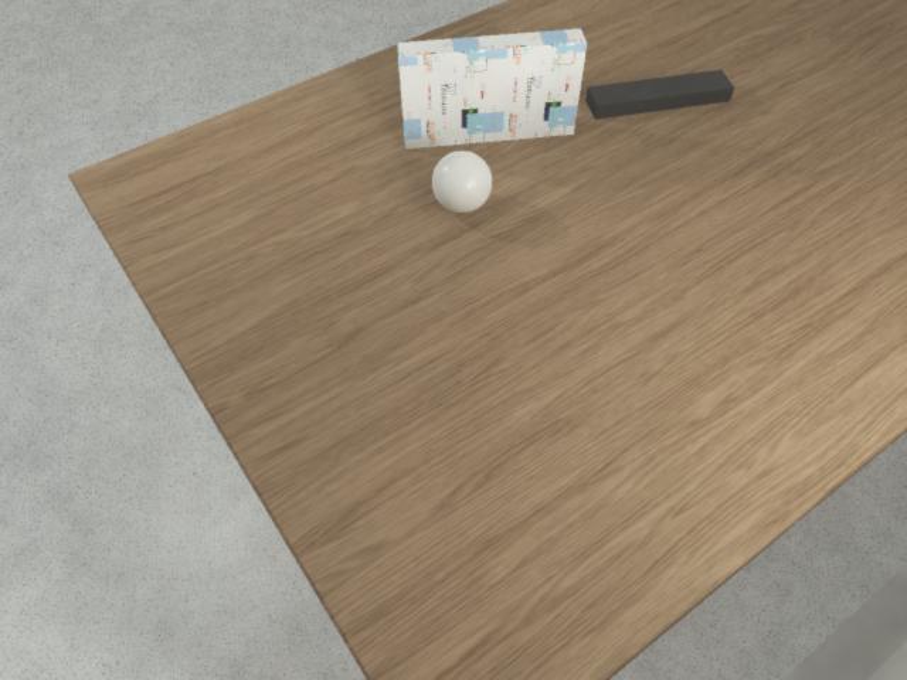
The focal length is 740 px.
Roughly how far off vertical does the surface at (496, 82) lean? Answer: 0°
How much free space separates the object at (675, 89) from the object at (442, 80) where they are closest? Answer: 2.8 centimeters
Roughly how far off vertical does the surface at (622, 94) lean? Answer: 89°
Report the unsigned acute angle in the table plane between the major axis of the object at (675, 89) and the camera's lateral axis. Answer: 11°
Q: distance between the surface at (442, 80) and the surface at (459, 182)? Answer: 11.5 centimeters
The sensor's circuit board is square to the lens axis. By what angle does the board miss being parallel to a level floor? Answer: 37°
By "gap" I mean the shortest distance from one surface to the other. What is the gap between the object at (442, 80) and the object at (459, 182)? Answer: 6.1 centimeters
